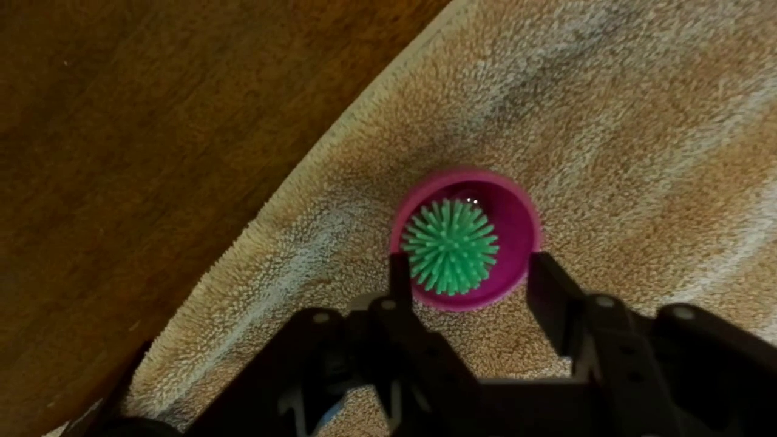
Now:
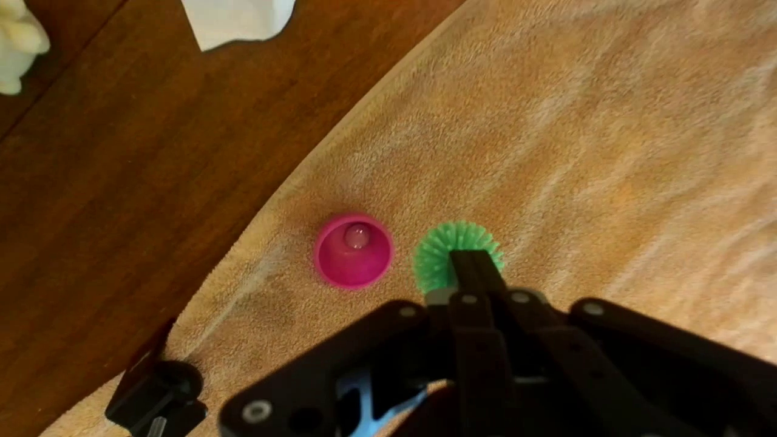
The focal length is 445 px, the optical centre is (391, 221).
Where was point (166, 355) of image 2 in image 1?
[129, 408]
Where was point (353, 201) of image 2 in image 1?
[462, 159]
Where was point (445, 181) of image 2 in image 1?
[632, 130]
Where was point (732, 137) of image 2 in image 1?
out of view
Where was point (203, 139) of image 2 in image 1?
[197, 25]
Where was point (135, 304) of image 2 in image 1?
[90, 316]
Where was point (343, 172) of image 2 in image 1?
[452, 99]
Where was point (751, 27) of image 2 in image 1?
out of view
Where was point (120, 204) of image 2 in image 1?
[55, 143]
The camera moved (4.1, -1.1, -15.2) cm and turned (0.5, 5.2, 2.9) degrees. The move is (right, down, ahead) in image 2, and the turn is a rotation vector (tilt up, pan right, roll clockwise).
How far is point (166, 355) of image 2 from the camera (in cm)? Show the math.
Same point in image 1: (129, 408)
Lens distortion: small
Corrected for the turn = (129, 408) rotated by (-0.5, -5.2, -2.9) degrees = (81, 439)
Disparity in x = 81 - 166 = -85 px
Pixels from centre = 81 - 391 = -310 px
Depth = (focal length * move right - pixels from centre * move ahead) / disparity = (445 * 4.1 - (-310) * (-15.2)) / (-85) = (1824.5 - 4712) / (-85) = -2887.5 / (-85) = 34.0 cm
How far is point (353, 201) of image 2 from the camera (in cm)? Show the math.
Same point in image 1: (462, 159)
Lens distortion: small
Corrected for the turn = (462, 159) rotated by (-0.5, -5.2, -2.9) degrees = (418, 161)
Disparity in x = 418 - 353 = 65 px
Pixels from centre = 418 - 391 = 27 px
Depth = (focal length * move right - pixels from centre * move ahead) / disparity = (445 * 4.1 - 27 * (-15.2)) / 65 = (1824.5 - (-410.4)) / 65 = 2234.9 / 65 = 34.4 cm
